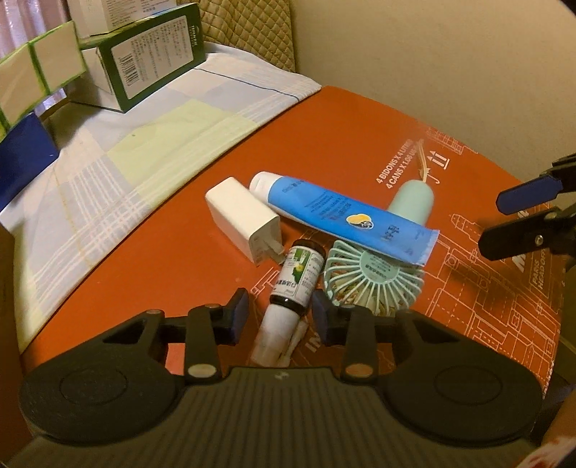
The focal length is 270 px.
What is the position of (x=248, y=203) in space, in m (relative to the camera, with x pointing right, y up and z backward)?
(-0.022, 0.017, -0.177)

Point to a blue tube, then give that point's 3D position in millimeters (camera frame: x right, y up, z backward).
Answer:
(341,216), at (40, 8, -176)

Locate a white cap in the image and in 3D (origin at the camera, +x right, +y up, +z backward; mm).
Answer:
(277,330), at (-3, -59, -149)

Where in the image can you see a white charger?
(243, 216)

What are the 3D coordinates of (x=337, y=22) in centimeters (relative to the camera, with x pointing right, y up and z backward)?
(17.7, 65.3, -65.4)

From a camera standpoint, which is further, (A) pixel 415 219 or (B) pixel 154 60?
(B) pixel 154 60

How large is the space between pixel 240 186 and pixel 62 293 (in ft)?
0.617

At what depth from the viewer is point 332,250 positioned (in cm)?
16.2

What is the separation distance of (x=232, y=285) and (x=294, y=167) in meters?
0.129

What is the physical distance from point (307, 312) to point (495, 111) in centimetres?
81.1

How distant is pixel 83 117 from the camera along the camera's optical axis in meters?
0.348

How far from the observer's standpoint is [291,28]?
75.2 centimetres

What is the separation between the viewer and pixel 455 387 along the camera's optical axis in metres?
0.046

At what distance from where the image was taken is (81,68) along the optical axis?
27.4 cm

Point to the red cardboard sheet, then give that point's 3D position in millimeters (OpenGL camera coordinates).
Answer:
(341, 137), at (66, 101, -281)

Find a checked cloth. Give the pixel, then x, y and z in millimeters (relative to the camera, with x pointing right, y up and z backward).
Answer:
(118, 158), at (-195, 84, -271)

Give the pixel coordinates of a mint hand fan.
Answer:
(374, 281)

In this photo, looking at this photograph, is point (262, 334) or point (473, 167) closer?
point (262, 334)

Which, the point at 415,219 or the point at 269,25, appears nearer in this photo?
the point at 415,219

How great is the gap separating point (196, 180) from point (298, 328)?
16.9cm

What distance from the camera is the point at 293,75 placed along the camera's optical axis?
0.377m

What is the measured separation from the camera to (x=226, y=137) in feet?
0.914

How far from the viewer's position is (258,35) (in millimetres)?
636
